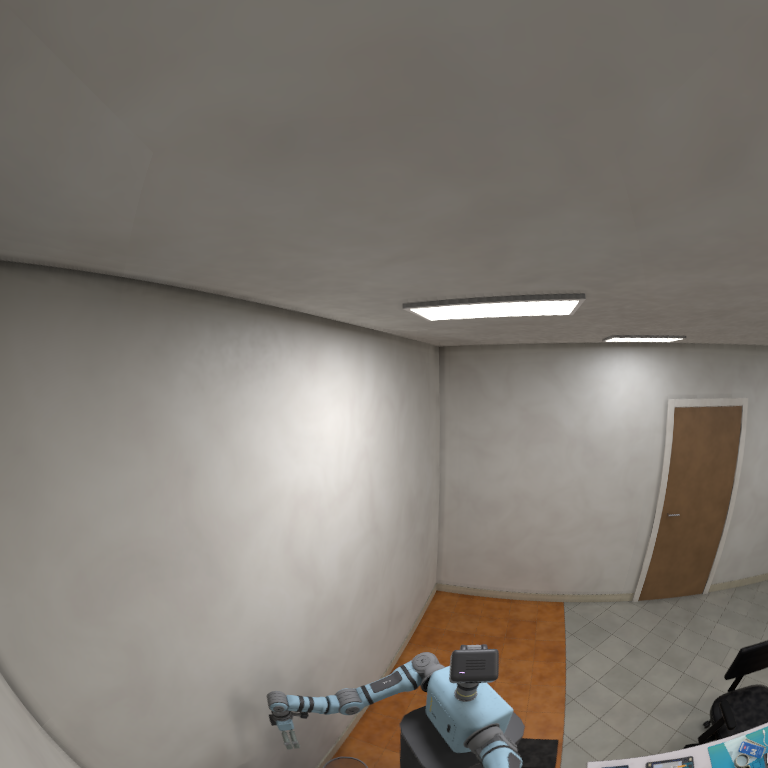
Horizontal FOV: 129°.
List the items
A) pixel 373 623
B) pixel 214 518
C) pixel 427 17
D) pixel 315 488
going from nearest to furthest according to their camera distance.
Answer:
pixel 427 17 < pixel 214 518 < pixel 315 488 < pixel 373 623

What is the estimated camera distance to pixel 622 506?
8.137 feet

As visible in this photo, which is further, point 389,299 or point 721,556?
point 721,556

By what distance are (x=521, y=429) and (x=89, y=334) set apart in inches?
119.45

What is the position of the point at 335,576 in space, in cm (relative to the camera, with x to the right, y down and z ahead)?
(-23.2, 92.1, 144.7)

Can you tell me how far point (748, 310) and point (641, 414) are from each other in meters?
1.90

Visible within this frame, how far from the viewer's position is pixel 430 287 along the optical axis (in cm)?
94.2

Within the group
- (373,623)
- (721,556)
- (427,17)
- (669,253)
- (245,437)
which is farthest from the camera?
(721,556)

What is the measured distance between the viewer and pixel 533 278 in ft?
2.65

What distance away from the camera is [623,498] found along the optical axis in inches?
97.59

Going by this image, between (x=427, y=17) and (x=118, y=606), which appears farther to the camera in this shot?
(x=118, y=606)

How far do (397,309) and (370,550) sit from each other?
1347mm

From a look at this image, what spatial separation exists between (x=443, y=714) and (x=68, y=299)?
143.2 centimetres

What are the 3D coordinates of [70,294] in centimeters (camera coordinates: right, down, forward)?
(-66.0, -18.8, 48.7)

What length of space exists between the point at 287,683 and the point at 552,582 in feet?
9.20

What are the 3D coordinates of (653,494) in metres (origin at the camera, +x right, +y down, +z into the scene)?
(2.485, 1.019, 2.351)

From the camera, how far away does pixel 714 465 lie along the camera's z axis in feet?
6.73

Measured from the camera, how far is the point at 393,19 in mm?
136

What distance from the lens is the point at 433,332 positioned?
2.05m

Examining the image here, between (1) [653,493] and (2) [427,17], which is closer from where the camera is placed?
(2) [427,17]

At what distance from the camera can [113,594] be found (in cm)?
51.9

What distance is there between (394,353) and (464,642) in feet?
8.37

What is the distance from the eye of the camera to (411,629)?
2.48 metres
